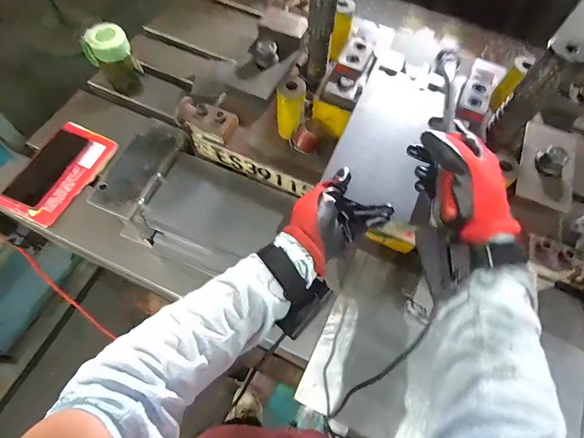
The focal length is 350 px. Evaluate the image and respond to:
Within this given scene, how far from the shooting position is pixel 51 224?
637 mm

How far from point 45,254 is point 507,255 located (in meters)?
1.520

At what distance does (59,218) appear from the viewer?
0.644m

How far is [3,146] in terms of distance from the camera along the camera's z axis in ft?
3.274

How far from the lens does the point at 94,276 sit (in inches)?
60.41

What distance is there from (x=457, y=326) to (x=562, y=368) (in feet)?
1.391

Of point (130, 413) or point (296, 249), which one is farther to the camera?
point (296, 249)

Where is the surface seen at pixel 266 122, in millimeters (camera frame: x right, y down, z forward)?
(-40, -157, 569)

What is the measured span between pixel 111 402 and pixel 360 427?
0.392 metres

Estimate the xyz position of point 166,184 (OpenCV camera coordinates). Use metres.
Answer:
(-0.195, -0.055, 0.557)

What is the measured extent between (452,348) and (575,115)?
0.507m

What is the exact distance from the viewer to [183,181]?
0.562 m

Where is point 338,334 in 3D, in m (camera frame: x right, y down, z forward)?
(0.076, 0.184, 0.565)

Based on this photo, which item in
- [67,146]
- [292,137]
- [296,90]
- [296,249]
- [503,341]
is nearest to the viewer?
[503,341]

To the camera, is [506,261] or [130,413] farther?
[506,261]

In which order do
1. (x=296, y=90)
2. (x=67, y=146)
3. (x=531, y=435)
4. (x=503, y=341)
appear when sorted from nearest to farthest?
(x=531, y=435), (x=503, y=341), (x=296, y=90), (x=67, y=146)

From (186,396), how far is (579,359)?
616 mm

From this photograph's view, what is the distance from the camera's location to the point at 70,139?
697mm

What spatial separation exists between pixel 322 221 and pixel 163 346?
0.200m

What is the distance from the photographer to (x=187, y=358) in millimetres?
320

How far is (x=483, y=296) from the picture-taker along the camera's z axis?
313 mm

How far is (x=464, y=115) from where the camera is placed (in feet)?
1.635

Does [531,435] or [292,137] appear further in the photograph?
[292,137]
